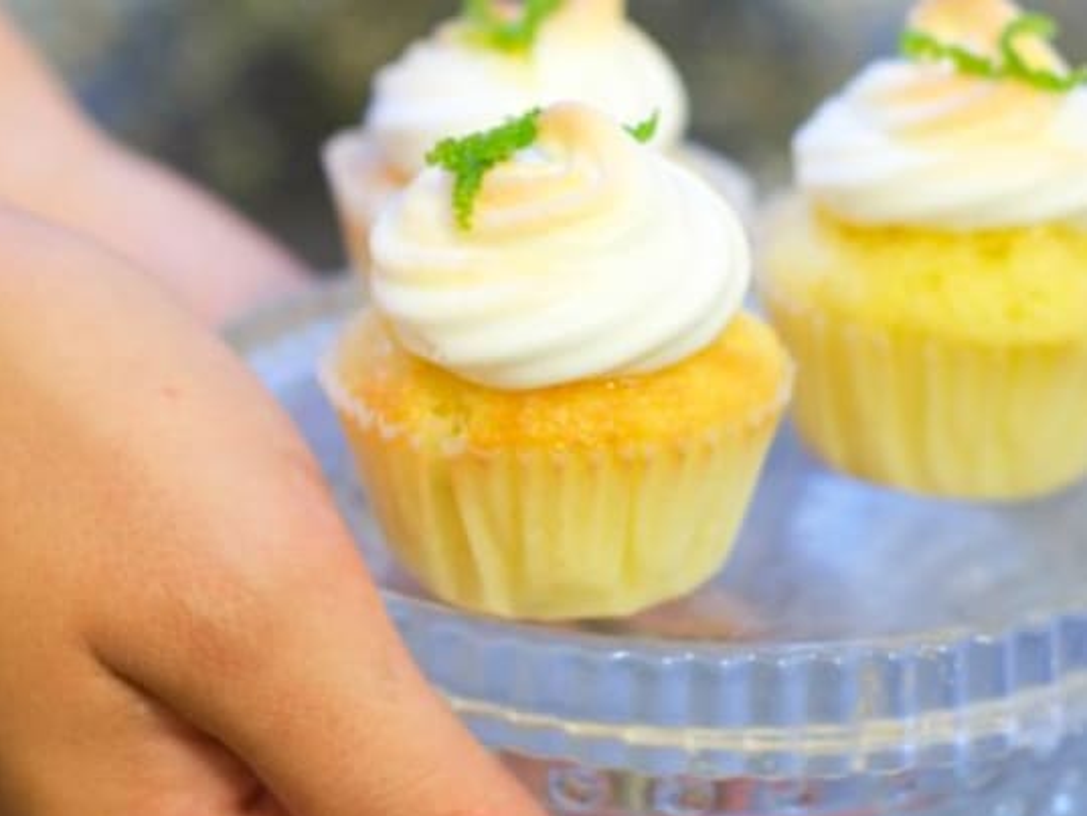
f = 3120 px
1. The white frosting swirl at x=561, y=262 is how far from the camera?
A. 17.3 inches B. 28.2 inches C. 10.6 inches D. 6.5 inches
A
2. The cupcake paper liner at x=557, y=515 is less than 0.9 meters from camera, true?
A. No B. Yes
B
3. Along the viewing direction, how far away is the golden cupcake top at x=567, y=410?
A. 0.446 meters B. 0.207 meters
A
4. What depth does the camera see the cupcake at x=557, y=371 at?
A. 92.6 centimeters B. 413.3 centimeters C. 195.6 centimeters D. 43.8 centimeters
D
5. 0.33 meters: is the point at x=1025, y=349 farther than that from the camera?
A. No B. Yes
B
